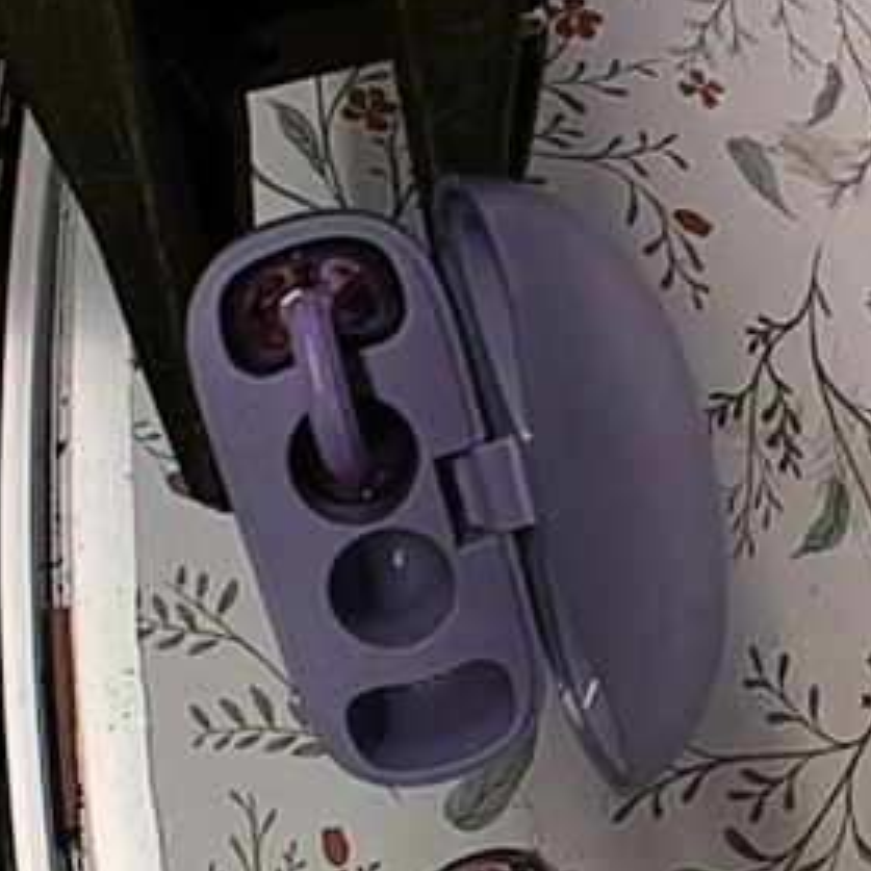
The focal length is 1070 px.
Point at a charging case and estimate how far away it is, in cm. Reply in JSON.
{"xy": [551, 538], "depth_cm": 9.2}
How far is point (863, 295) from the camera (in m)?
0.30
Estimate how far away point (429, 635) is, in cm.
11.0
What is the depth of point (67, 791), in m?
0.21
